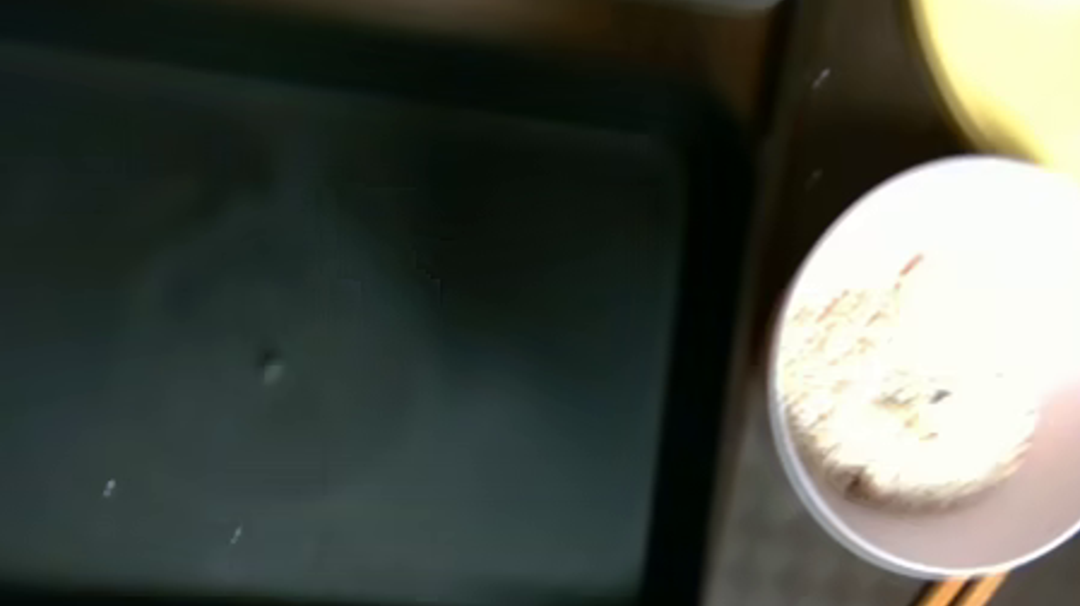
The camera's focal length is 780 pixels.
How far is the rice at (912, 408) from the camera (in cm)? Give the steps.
Physical size ≈ 7.7 cm
Opposite edges: (881, 290), (939, 506)
Size in pixels = sqrt((939 - 881)^2 + (506 - 290)^2) = 224 px
Distance from the camera = focal length * physical size / size in pixels = 780 * 7.7 / 224 = 26.8 cm
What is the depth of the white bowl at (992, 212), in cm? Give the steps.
Physical size ≈ 12.7 cm
Opposite edges: (964, 157), (964, 575)
Size in pixels = 575 - 157 = 418 px
Distance from the camera = focal length * physical size / size in pixels = 780 * 12.7 / 418 = 23.7 cm
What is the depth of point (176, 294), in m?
0.231
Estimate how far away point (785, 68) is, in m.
0.250
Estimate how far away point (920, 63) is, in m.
0.257
